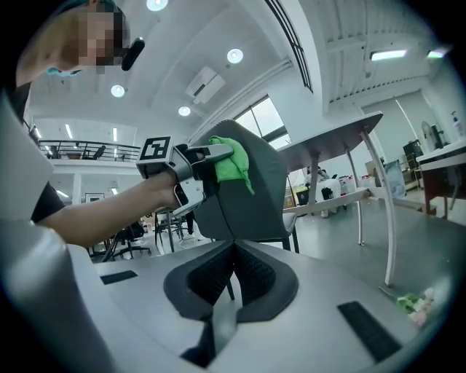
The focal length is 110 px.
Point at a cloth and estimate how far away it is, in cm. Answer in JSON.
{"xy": [231, 164], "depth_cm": 23.8}
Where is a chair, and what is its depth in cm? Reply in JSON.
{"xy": [262, 197], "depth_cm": 30.4}
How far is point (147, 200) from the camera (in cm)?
16.4
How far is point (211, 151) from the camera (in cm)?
21.2
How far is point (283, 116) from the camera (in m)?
3.249
